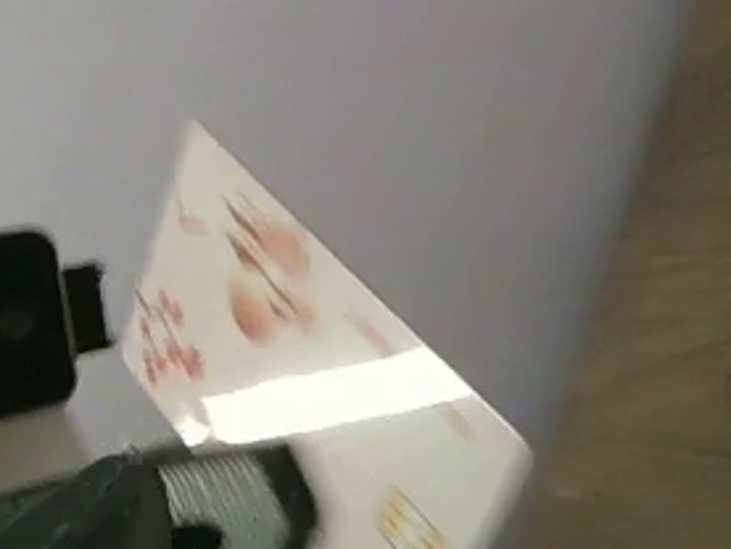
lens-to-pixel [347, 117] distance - 78.4 centimetres
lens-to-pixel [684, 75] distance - 72.6 centimetres
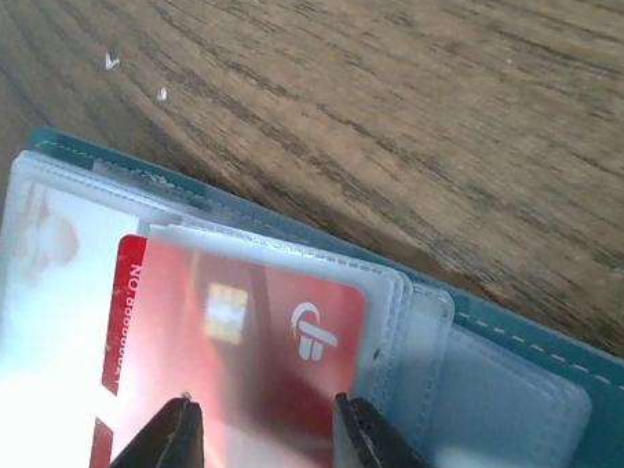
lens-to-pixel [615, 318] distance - 8.1 centimetres
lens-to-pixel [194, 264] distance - 10.6 centimetres
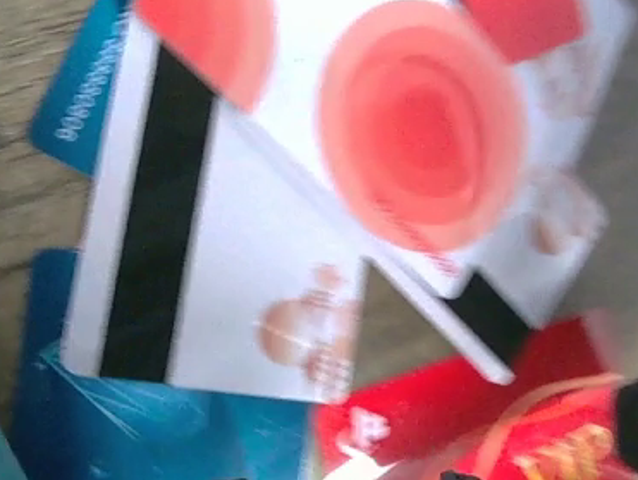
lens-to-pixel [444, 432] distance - 14.6 centimetres
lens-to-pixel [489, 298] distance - 15.1 centimetres
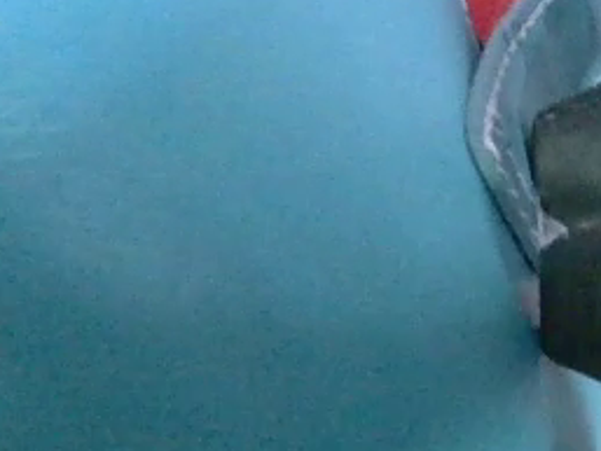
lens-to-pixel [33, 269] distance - 6.9 centimetres
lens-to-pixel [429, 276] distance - 9.2 centimetres
